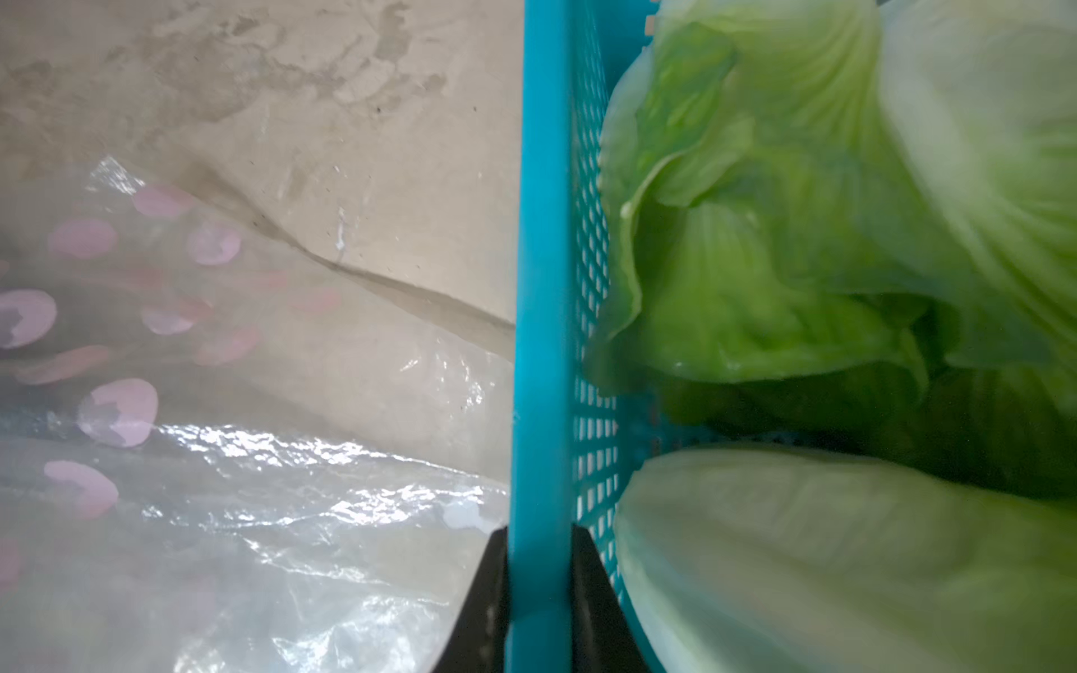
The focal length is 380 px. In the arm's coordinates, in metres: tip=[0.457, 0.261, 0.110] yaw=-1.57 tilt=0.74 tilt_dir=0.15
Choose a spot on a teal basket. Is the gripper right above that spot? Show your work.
Teal basket: pixel (562, 262)
Spot straight below the gripper: (538, 551)
Gap right in the picture ≈ 0.008 m
Gap up in the picture ≈ 0.064 m
Picture right, in the arm's axes = (cos(yaw), sin(yaw)) = (cos(-1.57), sin(-1.57)) = (0.001, -1.000)
Picture up, in the arm's axes = (-sin(yaw), cos(yaw)) = (1.000, 0.001)
Move = gap right * picture right + gap up * picture up = 0.008 * (0.001, -1.000) + 0.064 * (1.000, 0.001) = (0.064, -0.008) m
New position = tip + move = (0.457, 0.261) + (0.064, -0.008) = (0.521, 0.253) m
Distance to move = sqrt(0.064^2 + (-0.008)^2) = 0.064 m
Lined up (within 0.02 m)? 0.064 >= 0.02, so no
